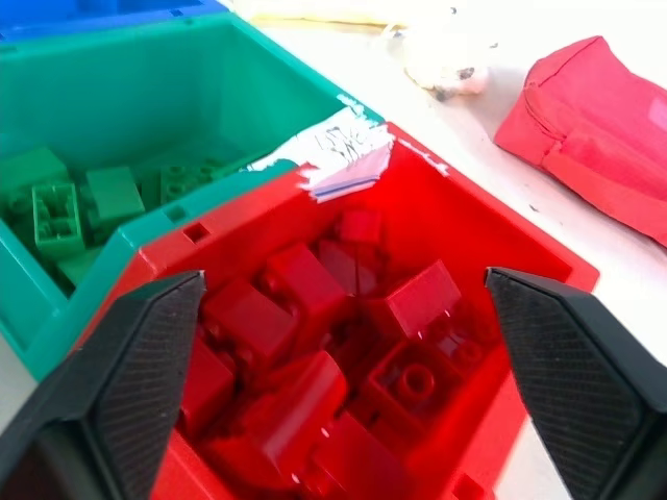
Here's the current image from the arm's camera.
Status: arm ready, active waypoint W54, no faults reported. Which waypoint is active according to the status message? The active waypoint is W54.
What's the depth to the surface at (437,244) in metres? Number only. 0.213
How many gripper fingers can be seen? Two gripper fingers can be seen.
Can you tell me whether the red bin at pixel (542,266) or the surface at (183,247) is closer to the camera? surface at (183,247)
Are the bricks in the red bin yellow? No, the bricks in the red bin are red.
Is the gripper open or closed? The gripper is open.
